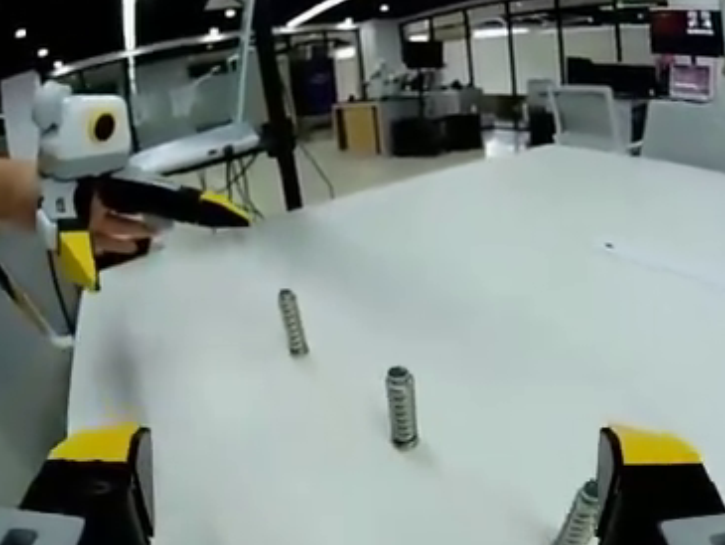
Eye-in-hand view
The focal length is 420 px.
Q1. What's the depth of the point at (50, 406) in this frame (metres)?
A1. 0.285

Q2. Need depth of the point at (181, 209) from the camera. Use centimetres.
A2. 31.4

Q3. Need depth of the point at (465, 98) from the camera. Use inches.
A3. 214.7

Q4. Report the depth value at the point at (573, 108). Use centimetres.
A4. 223.4

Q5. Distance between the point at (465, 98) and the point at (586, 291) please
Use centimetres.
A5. 577.9

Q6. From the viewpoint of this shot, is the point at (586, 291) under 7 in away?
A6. no

